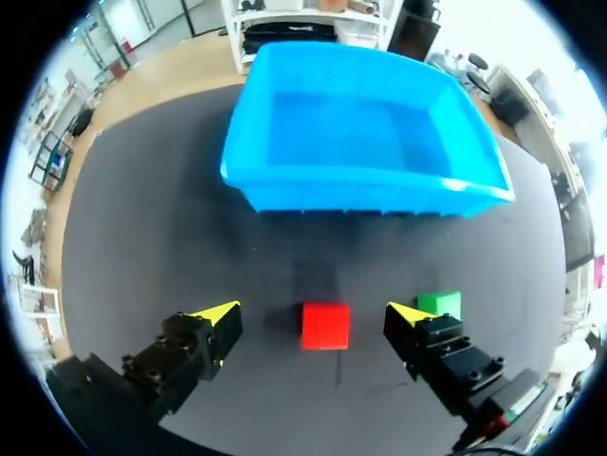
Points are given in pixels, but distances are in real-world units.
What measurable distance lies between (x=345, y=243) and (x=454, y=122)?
19.5 cm

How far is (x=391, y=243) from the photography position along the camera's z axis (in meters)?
0.160

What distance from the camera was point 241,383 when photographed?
123mm

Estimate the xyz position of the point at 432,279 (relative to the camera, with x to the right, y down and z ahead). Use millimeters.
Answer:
(109, 43, 155)

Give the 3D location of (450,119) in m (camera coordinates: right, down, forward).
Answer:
(0.164, -0.135, 0.167)

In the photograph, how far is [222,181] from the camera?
0.554 feet

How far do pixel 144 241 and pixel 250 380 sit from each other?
16.3 centimetres

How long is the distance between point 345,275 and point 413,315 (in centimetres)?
7.4

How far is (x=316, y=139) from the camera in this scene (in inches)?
7.01

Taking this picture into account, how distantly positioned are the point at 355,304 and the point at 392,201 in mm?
83

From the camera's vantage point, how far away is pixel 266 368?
13.0 centimetres

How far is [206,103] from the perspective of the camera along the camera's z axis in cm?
19.6

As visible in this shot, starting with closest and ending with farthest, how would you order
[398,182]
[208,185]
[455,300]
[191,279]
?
[398,182] → [455,300] → [191,279] → [208,185]

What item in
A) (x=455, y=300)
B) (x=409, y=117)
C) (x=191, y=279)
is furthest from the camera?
(x=409, y=117)

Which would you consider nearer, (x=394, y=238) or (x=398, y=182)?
(x=398, y=182)

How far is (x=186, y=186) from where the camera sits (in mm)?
166

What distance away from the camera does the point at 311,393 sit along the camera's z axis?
0.125 m

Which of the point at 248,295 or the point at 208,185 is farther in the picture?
the point at 208,185

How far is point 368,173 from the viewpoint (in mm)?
96

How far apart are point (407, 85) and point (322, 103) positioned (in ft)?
0.350

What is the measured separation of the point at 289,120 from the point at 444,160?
0.180 metres

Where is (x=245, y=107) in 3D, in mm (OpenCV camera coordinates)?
(-42, -79, 103)
